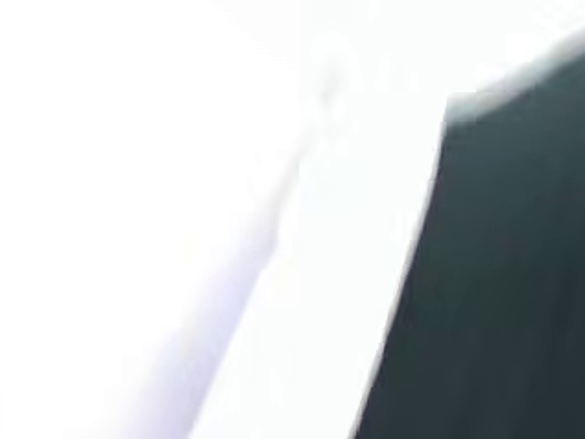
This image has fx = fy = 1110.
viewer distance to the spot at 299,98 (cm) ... 103.2
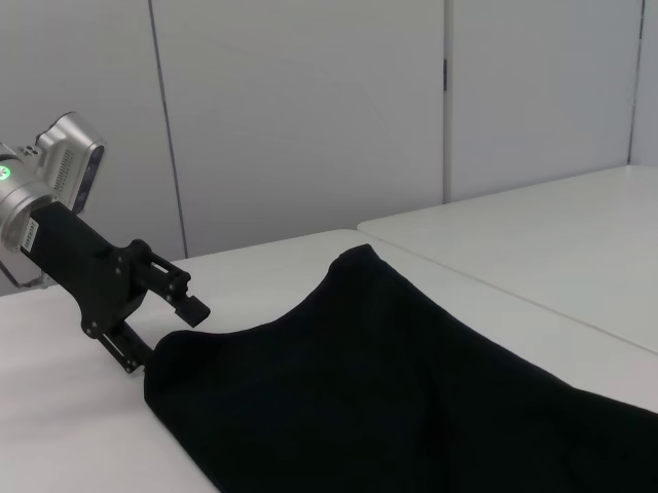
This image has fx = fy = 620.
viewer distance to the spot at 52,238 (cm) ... 46.8
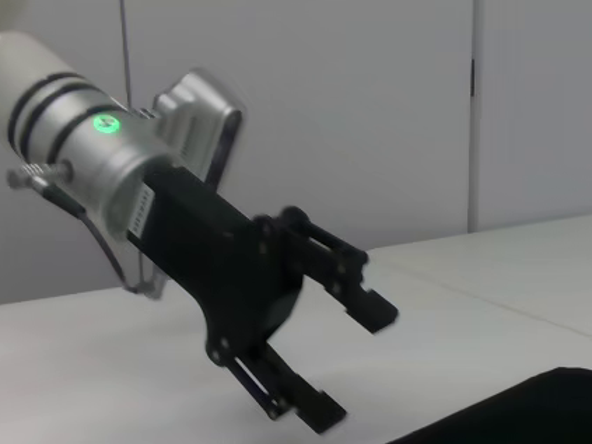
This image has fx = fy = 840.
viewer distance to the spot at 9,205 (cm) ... 88.9
